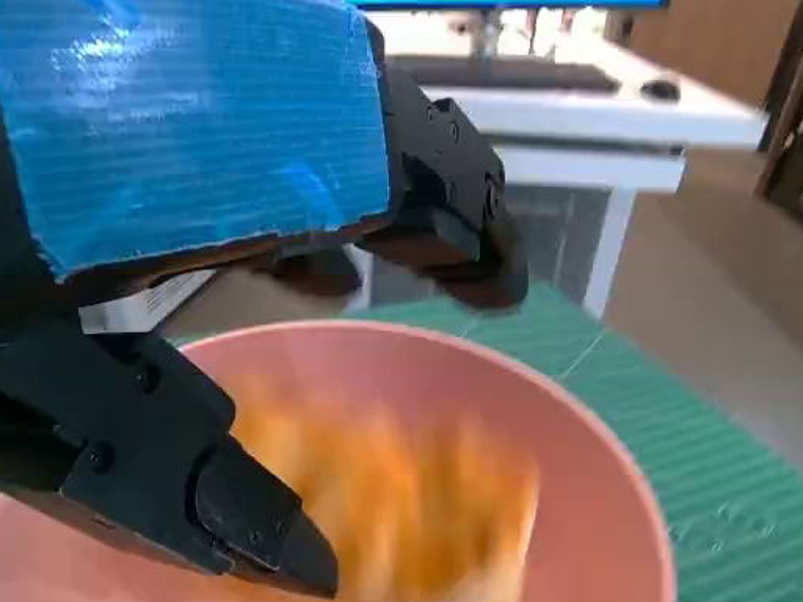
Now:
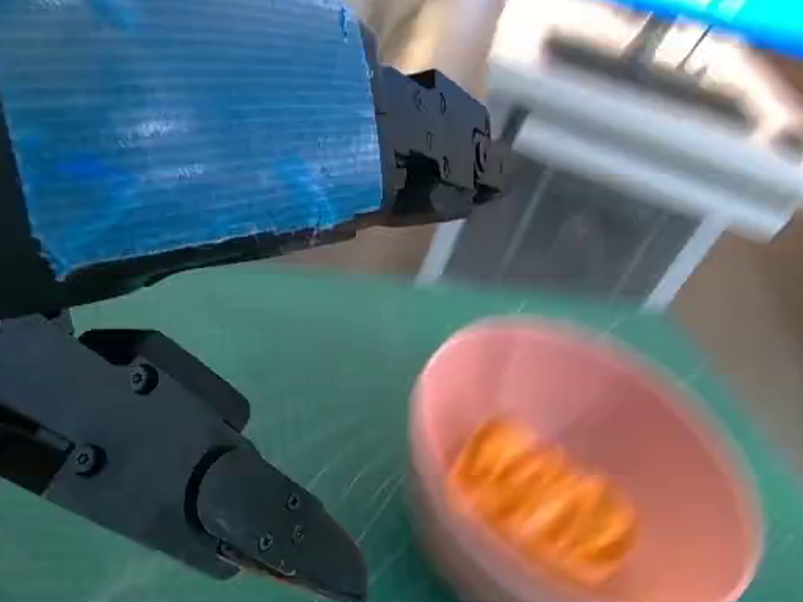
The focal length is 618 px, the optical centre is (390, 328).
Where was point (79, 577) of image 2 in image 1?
out of view
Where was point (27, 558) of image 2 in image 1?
out of view
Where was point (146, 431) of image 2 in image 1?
on the gripper
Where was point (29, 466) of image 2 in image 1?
on the gripper
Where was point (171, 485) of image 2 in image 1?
on the gripper
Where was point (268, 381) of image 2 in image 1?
out of view
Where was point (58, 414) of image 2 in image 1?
on the gripper
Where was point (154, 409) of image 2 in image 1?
on the gripper
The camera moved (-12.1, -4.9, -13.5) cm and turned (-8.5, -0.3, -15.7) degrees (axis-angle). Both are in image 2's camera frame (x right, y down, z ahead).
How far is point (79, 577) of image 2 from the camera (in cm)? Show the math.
In image 1: out of view, so can't triangulate
Estimated depth ≈ 29.7 cm
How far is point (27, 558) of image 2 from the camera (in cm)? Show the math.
In image 1: out of view, so can't triangulate
Estimated depth ≈ 29.6 cm
